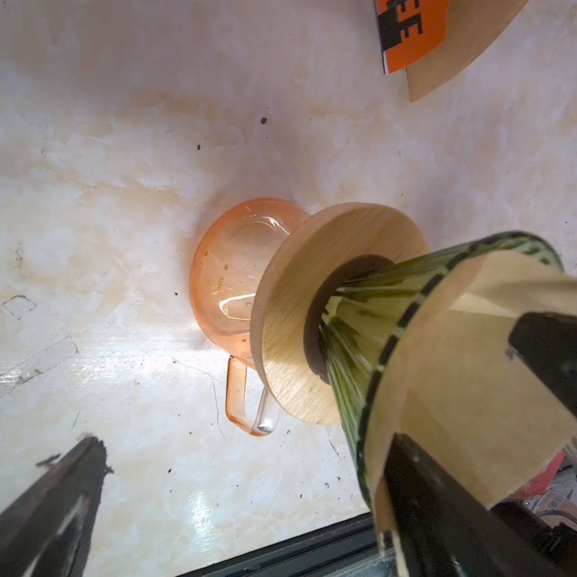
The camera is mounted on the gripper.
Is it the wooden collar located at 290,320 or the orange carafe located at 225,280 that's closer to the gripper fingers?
The wooden collar
